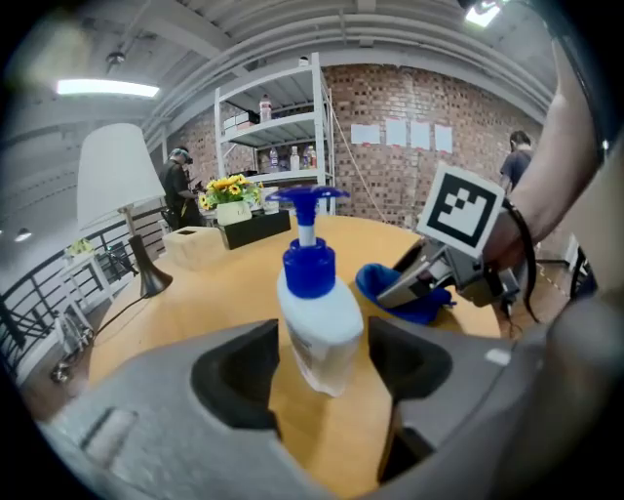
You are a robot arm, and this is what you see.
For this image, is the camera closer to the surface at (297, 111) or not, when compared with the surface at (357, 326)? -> No
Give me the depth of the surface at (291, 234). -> 534 mm
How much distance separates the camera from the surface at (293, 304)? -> 71 mm
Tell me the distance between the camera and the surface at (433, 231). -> 114 mm
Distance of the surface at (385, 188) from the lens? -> 1427 mm
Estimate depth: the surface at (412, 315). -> 174 mm
